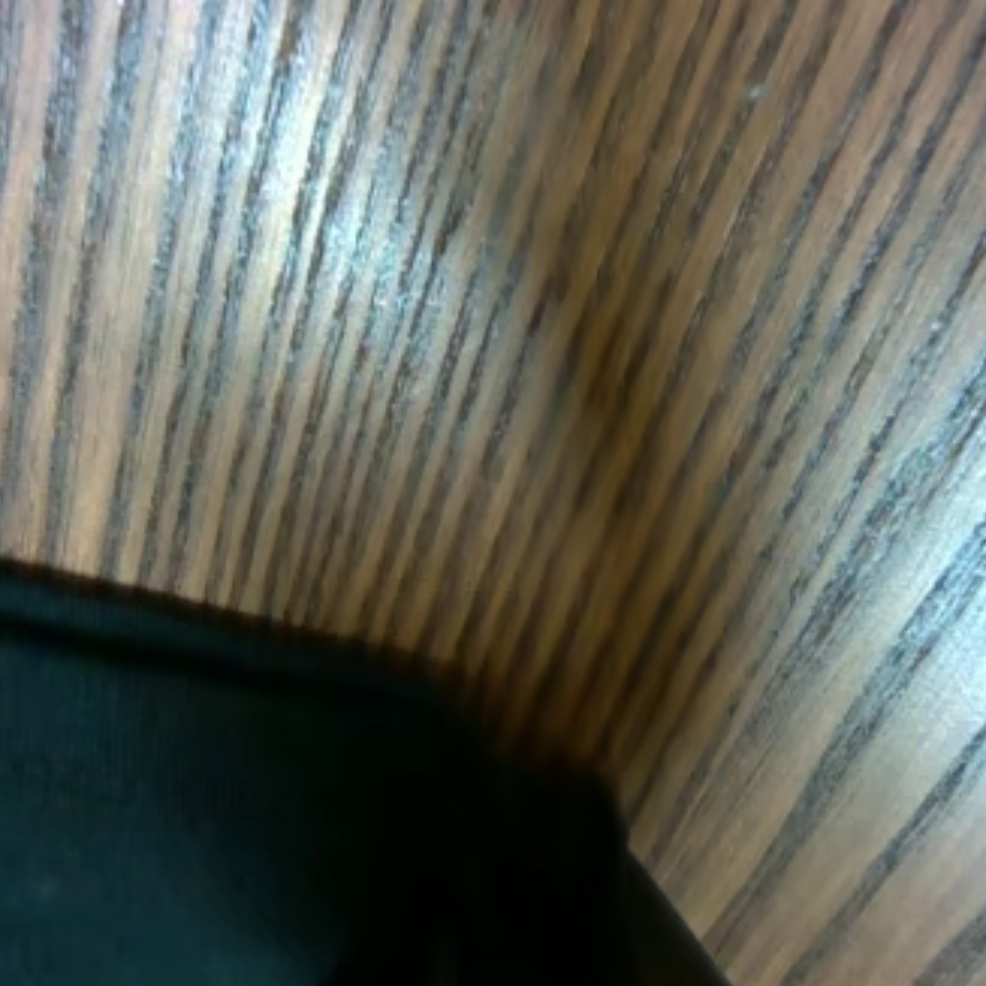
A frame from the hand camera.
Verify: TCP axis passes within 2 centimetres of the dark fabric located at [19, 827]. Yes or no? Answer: no
